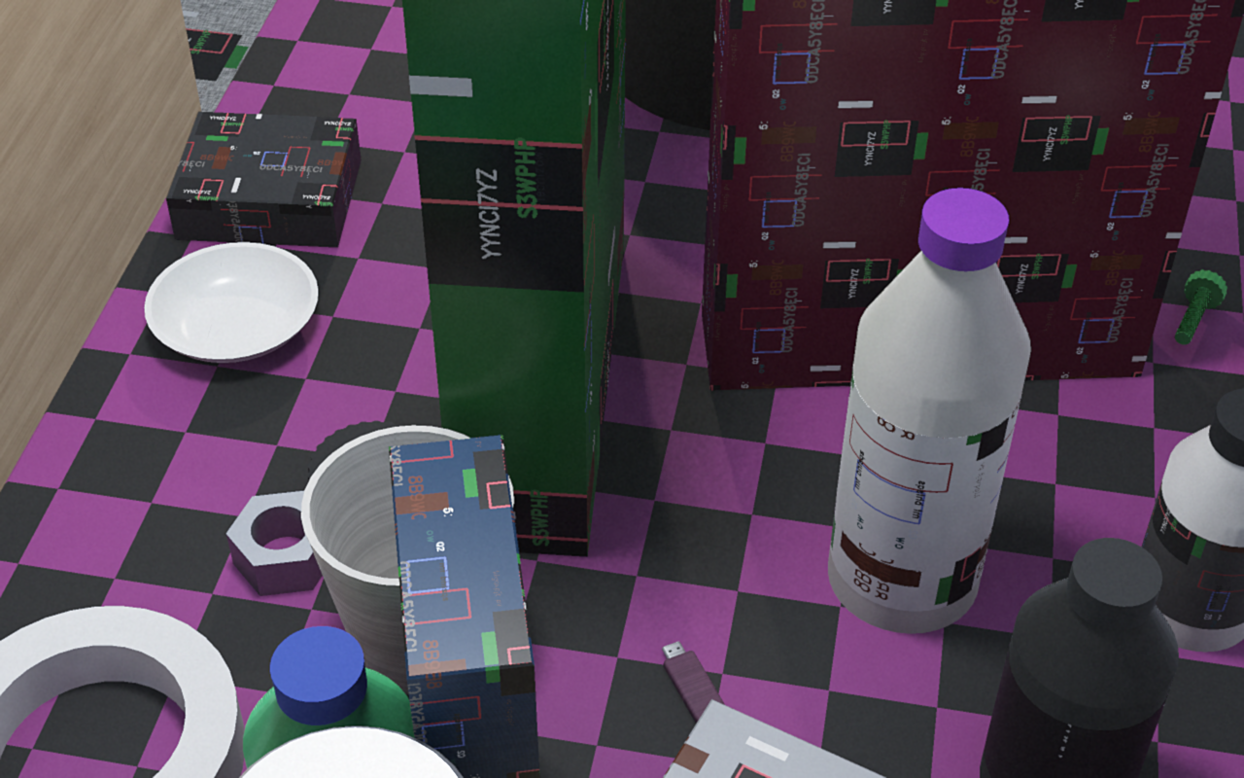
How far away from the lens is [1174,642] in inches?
26.10

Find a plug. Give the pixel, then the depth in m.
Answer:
(689,679), 0.757 m

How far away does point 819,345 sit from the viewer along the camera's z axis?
0.861 metres

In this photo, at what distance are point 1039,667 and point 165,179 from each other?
108.6 centimetres

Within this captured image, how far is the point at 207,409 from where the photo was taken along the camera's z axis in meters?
0.869

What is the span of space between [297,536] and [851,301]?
265mm

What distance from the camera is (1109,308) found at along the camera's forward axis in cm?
85.3

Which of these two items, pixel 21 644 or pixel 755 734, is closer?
pixel 755 734

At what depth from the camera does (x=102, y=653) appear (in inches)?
29.45

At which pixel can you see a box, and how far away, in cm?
(465, 607), 57.0 cm

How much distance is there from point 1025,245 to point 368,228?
33.5 cm

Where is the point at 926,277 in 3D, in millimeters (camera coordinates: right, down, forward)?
(109, -40, 673)

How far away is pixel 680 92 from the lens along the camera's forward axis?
1.006 metres

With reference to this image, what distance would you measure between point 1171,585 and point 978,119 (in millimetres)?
204

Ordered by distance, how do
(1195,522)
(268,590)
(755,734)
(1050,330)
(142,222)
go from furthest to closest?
(142,222) → (1050,330) → (268,590) → (1195,522) → (755,734)

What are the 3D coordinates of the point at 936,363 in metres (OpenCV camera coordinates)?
(0.113, -0.009, 0.678)

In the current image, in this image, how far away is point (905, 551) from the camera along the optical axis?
744 mm

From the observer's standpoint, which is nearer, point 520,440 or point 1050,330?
point 520,440

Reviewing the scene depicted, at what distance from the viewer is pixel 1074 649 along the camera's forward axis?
64.6cm
